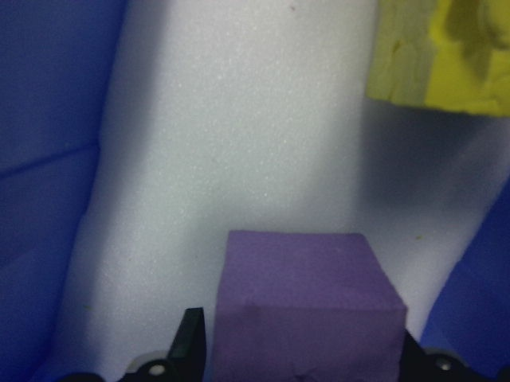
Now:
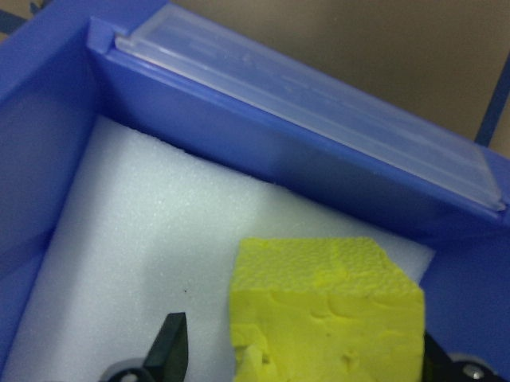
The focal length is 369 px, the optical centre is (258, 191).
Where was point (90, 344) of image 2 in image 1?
[190, 92]
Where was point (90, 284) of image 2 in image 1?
[187, 16]
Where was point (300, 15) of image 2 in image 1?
out of view
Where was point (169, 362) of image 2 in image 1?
on the gripper
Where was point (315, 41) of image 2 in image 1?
out of view
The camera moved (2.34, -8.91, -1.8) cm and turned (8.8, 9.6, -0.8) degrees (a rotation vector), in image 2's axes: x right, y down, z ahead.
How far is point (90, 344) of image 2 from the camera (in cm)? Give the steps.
Match in image 1: (190, 92)
Lens distortion: small
Without the rotation = (190, 92) rotated by (-8.8, -9.6, 0.8) degrees = (127, 146)
Disparity in y = 146 − 344 = -198 px
Pixels from centre = 146 − 191 = -45 px
Depth = (focal length × move down − pixels from centre × move ahead) / disparity = (369 × (-8.91) − (-45) × (-1.8)) / (-198) = (-3287.79 − 81) / (-198) = -3368.79 / (-198) = 17.0 cm
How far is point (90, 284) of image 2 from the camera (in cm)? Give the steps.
Match in image 1: (187, 16)
Lens distortion: small
Without the rotation = (187, 16) rotated by (-8.8, -9.6, 0.8) degrees = (128, 74)
Disparity in y = 74 − 284 = -210 px
Pixels from centre = 74 − 191 = -117 px
Depth = (focal length × move down − pixels from centre × move ahead) / disparity = (369 × (-8.91) − (-117) × (-1.8)) / (-210) = (-3287.79 − 210.6) / (-210) = -3498.39 / (-210) = 16.7 cm
